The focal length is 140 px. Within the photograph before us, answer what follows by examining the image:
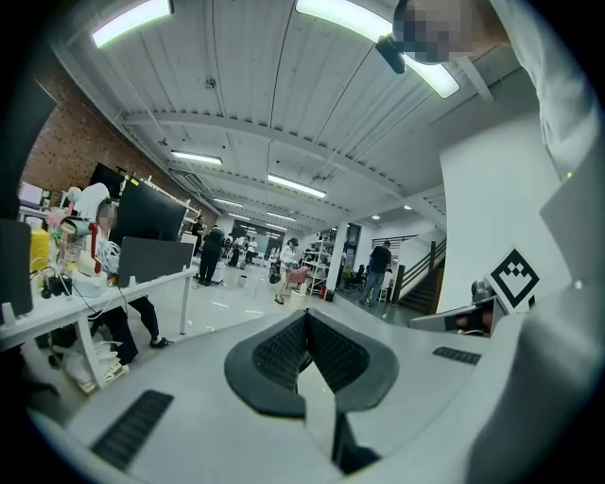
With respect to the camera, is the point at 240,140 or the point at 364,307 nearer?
the point at 240,140

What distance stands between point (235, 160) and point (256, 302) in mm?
3208

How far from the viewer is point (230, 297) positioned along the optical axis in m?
2.63

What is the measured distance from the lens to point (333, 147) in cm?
204.6

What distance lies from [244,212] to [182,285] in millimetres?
3411

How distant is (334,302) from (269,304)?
7.002ft

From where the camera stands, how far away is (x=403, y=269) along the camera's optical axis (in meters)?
4.20

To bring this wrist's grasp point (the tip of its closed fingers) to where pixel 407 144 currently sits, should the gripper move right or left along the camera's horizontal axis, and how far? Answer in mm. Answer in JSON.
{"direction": "right", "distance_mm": 1413}

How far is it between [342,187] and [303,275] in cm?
307.9

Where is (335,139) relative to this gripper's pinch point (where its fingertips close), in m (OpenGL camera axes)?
(0.446, 1.553, -1.753)

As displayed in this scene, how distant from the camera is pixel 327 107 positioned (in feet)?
4.48

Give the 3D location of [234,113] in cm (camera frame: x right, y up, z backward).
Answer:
(-104.1, 189.0, -161.1)

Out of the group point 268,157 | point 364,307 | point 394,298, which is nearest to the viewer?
point 268,157

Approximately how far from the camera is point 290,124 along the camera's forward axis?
174.6 centimetres

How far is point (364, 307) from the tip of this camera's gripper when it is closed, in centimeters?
373.3

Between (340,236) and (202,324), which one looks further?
(340,236)

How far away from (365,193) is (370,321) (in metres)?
2.87

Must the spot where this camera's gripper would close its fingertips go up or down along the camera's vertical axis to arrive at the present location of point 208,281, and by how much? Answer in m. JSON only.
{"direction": "down", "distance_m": 0.899}

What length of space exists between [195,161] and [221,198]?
5.973 ft

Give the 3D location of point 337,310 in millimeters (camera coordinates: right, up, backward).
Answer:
(870, -1845, -3477)

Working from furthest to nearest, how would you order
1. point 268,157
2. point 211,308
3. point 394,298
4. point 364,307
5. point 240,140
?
point 394,298 → point 364,307 → point 268,157 → point 240,140 → point 211,308

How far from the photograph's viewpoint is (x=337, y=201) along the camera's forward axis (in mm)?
4049

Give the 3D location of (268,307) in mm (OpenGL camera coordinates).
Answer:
(-715, -1365, -2687)

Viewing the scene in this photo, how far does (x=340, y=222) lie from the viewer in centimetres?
484.4

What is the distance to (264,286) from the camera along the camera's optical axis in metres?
4.17

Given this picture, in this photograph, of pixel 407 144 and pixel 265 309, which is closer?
pixel 407 144

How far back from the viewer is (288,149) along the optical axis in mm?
2326
